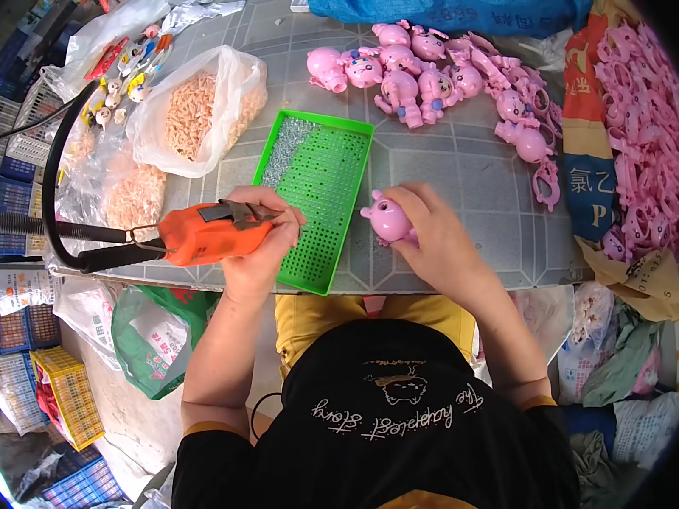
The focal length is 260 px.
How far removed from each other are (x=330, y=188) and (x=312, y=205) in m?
0.036

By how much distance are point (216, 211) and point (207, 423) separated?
0.260 meters

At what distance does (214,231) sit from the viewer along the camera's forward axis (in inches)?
5.54

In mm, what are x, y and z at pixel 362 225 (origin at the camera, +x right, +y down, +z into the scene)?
(33, -40, 364)

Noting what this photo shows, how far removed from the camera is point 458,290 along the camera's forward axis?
0.244 meters

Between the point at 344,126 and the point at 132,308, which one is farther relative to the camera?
the point at 132,308

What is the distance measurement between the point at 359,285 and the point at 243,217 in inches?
9.09

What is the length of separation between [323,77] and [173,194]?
1.087ft

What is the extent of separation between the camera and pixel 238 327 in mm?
259

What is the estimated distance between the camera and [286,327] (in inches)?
19.83

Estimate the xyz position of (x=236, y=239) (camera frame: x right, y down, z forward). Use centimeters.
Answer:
(-7.0, -1.0, 16.6)

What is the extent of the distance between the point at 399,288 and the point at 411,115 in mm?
253

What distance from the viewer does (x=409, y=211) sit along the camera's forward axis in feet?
0.876

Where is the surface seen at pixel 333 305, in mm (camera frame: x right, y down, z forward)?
(-13, 106, 536)

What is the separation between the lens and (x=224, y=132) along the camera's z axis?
32.9 centimetres

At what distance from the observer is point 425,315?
19.08 inches

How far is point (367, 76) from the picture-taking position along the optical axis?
1.080 feet

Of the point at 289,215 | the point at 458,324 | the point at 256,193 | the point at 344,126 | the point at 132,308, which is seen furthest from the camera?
the point at 132,308

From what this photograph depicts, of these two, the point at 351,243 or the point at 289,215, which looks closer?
the point at 289,215

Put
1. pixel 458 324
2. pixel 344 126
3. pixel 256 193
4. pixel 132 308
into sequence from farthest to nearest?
pixel 132 308
pixel 458 324
pixel 344 126
pixel 256 193

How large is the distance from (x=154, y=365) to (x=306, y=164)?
29.66 inches

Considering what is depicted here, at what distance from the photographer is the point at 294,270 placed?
0.359 metres
